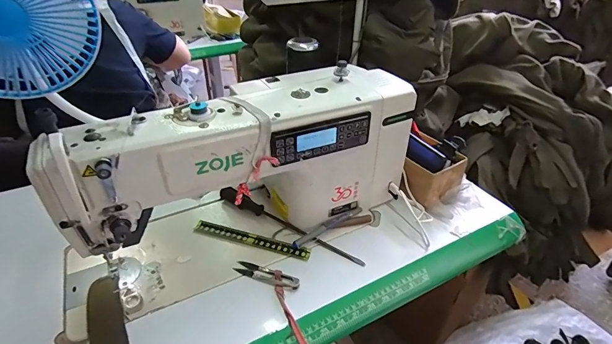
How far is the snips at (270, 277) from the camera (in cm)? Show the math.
Opposite edges: (233, 268), (298, 288)
True size: about 9.8 cm
Apparent size = sqrt((298 - 233)^2 + (288 - 268)^2) = 68 px
Focal length: about 350 px
Depth = focal length * true size / apparent size = 350 * 9.8 / 68 = 50.4 cm
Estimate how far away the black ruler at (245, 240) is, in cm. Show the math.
Opposite edges: (196, 224), (309, 255)
True size: about 19.0 cm
Apparent size = sqrt((309 - 196)^2 + (255 - 224)^2) = 117 px
Depth = focal length * true size / apparent size = 350 * 19.0 / 117 = 56.8 cm
